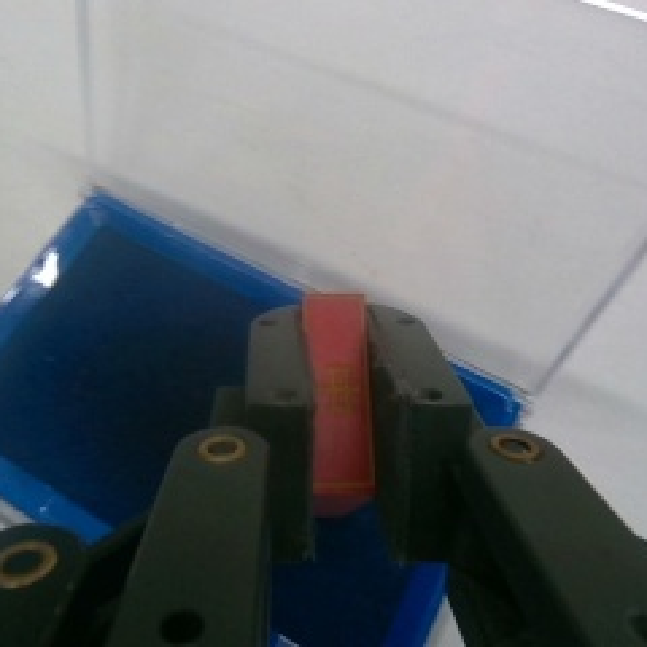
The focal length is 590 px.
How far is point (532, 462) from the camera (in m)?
0.07
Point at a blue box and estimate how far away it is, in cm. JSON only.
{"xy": [114, 365], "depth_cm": 15.1}
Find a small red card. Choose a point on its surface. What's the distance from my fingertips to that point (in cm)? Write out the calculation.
Where the fingertips would meet: at (325, 357), depth ≈ 11.2 cm
Small red card: at (338, 405), depth ≈ 9.5 cm
Forward = object depth - fingertip depth = 9.5 - 11.2 = -1.7 cm
Right of the fingertips ≈ 0.1 cm
Down from the fingertips ≈ 0.7 cm
Distance = √(forward² + right² + down²) = √((-1.7)² + 0.1² + 0.7²) = 1.8 cm
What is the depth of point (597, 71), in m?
0.22
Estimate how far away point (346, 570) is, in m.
0.13
